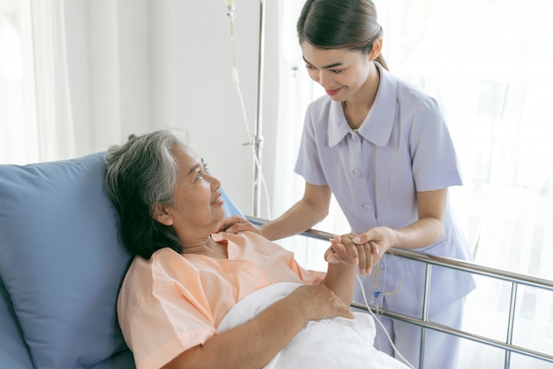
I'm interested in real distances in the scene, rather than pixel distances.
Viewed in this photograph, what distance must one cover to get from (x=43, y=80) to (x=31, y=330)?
2.17m

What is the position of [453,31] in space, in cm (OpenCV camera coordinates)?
(72, -62, 245)

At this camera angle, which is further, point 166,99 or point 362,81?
point 166,99

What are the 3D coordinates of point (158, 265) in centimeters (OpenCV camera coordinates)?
(-31, 21, 160)

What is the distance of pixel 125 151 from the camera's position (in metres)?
1.73

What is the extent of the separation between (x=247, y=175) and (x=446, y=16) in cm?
142

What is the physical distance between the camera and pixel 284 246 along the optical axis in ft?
10.5

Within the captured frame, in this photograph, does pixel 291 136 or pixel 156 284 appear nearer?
pixel 156 284

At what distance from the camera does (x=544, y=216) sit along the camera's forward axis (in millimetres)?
2363

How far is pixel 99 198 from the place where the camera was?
5.56 ft

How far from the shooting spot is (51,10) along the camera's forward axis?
3.30 meters

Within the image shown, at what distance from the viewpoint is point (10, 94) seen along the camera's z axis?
3.26 m

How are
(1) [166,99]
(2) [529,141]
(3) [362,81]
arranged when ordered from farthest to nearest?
1. (1) [166,99]
2. (2) [529,141]
3. (3) [362,81]

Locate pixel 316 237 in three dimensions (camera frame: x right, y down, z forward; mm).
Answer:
(134, 176, 2016)

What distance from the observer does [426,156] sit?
1.75 m

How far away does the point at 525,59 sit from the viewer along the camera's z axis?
7.45ft

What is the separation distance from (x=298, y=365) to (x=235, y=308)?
22cm

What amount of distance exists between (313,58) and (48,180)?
790mm

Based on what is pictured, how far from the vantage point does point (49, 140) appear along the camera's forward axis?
345 cm

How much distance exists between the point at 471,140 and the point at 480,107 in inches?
5.4

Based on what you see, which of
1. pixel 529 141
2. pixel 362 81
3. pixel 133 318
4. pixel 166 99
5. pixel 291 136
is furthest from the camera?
pixel 166 99

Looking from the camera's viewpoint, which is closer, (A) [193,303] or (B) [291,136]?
(A) [193,303]

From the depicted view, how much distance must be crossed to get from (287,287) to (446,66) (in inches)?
51.4
